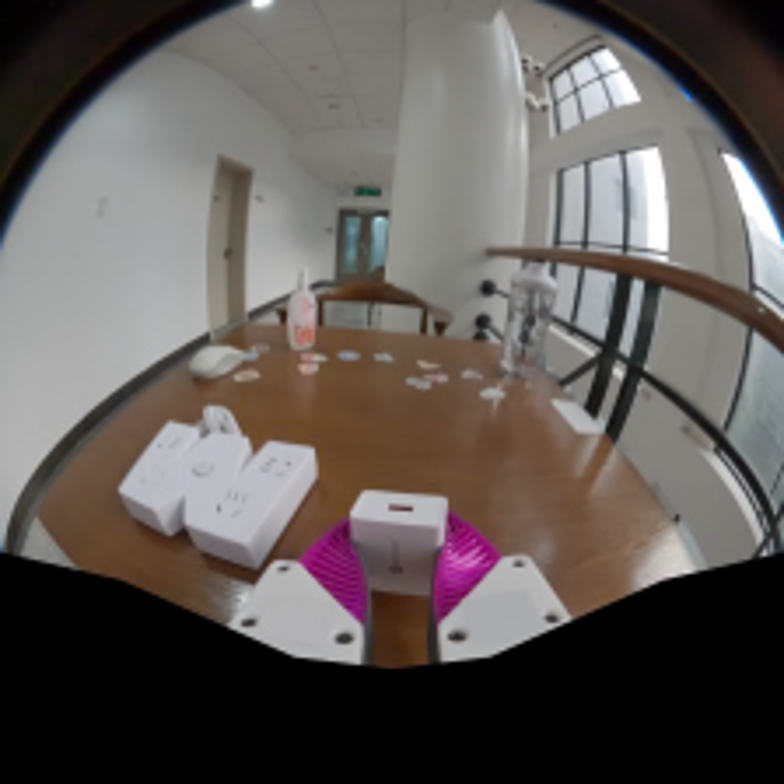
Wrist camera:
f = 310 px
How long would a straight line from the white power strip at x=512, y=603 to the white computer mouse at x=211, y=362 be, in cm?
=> 46.5
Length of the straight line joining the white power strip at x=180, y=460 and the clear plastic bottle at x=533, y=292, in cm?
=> 51.4
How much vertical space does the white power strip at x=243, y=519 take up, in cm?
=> 3.4
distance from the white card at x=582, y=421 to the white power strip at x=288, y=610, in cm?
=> 44.3
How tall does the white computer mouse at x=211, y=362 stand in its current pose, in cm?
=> 3.7
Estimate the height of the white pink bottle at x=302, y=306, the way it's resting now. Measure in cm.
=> 13.4
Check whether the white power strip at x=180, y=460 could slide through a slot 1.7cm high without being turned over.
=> nope
